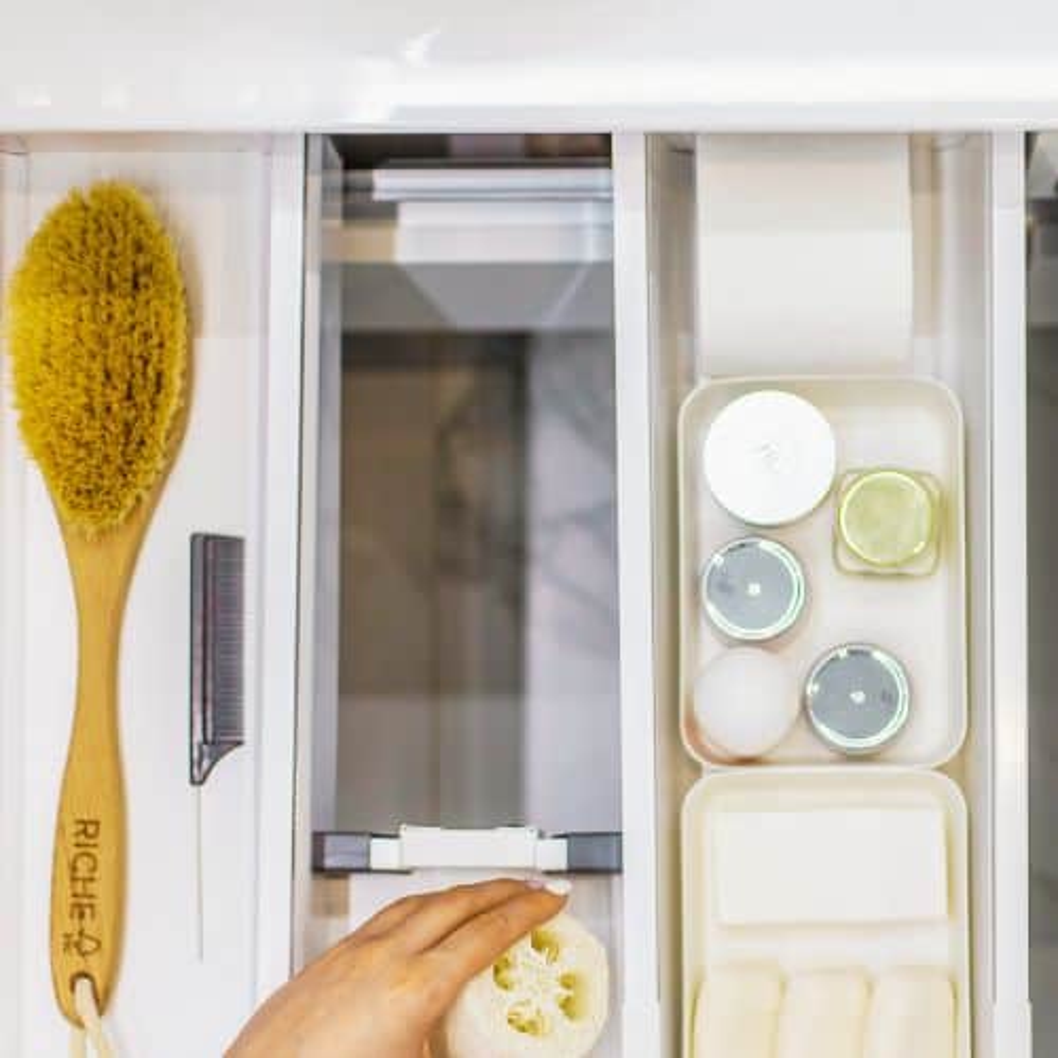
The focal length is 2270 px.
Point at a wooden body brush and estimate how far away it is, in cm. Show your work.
Position in the image: (102, 508)
Opposite edges: (77, 1023), (102, 185)
Span in pixels = sqrt((102 - 77)^2 + (1023 - 185)^2) = 838 px
Physical span: about 40.8 cm
Distance from the camera = focal length * physical span / span in pixels = 2270 * 40.8 / 838 = 110.5 cm
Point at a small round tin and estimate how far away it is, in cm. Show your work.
Position in the image: (858, 699)
Opposite edges: (855, 644), (860, 754)
Span in pixels = sqrt((860 - 855)^2 + (754 - 644)^2) = 110 px
Physical span: about 5.3 cm
Distance from the camera = focal length * physical span / span in pixels = 2270 * 5.3 / 110 = 109.4 cm
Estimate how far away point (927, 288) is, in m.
1.149
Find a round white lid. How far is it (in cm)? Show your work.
Position in the image: (771, 458)
Opposite edges: (750, 523), (790, 394)
Span in pixels = sqrt((790 - 750)^2 + (523 - 394)^2) = 135 px
Physical span: about 6.6 cm
Distance from the camera = focal length * physical span / span in pixels = 2270 * 6.6 / 135 = 111.0 cm
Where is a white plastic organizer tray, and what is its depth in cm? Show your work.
Position in the image: (836, 593)
Opposite edges: (811, 381), (879, 758)
Span in pixels = sqrt((879 - 811)^2 + (758 - 381)^2) = 383 px
Physical span: about 18.9 cm
Distance from the camera = focal length * physical span / span in pixels = 2270 * 18.9 / 383 = 112.0 cm
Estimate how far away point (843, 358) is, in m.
1.105
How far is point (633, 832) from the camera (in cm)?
106.3
